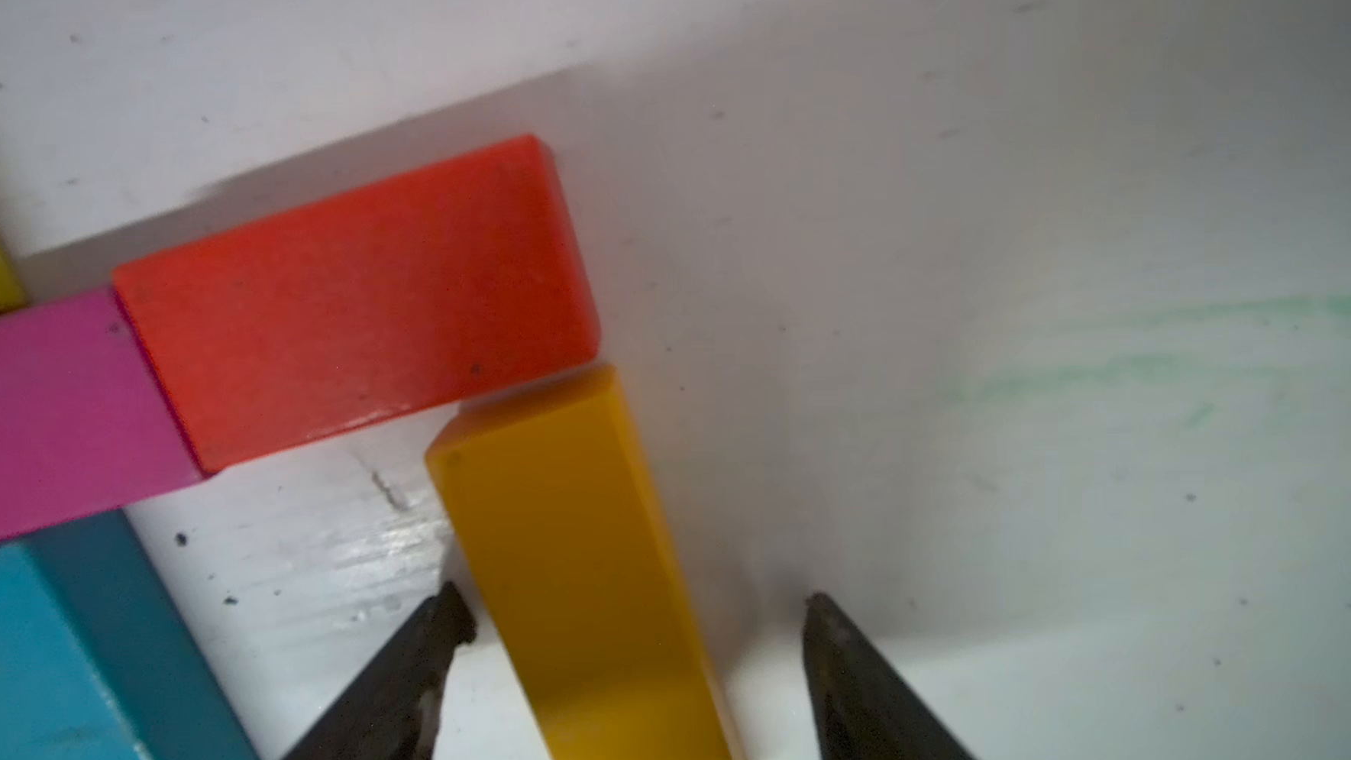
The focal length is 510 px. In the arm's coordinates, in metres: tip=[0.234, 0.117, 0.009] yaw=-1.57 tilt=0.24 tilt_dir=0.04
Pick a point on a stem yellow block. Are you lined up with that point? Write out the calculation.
Stem yellow block: at (538, 472)
Where the gripper would land: (618, 624)
Error right in the image ≈ -0.011 m
Error up in the image ≈ 0.036 m
Image right, in the arm's axes = (cos(yaw), sin(yaw)) = (cos(-1.57), sin(-1.57)) = (0.001, -1.000)
Image up, in the arm's axes = (-sin(yaw), cos(yaw)) = (1.000, 0.001)
Move = error right × image right + error up × image up = -0.011 × (0.001, -1.000) + 0.036 × (1.000, 0.001) = (0.036, 0.011) m
Target = tip + move = (0.234, 0.117) + (0.036, 0.011) = (0.270, 0.128) m
Distance to move = √(0.036² + 0.011²) = 0.038 m
Lined up (within 0.02 m)? 0.038 ≥ 0.02, so no
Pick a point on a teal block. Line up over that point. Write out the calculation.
Teal block: at (45, 644)
Where the gripper would land: (618, 624)
Error right in the image ≈ -0.089 m
Error up in the image ≈ 0.008 m (measured parallel to the ground, though from here the point appears below the landing spot)
Image right, in the arm's axes = (cos(yaw), sin(yaw)) = (cos(-1.57), sin(-1.57)) = (0.001, -1.000)
Image up, in the arm's axes = (-sin(yaw), cos(yaw)) = (1.000, 0.001)
Move = error right × image right + error up × image up = -0.089 × (0.001, -1.000) + 0.008 × (1.000, 0.001) = (0.008, 0.089) m
Target = tip + move = (0.234, 0.117) + (0.008, 0.089) = (0.242, 0.206) m
Distance to move = √(0.008² + 0.089²) = 0.089 m
Lined up before the move (within 0.02 m)? 0.089 ≥ 0.02, so no
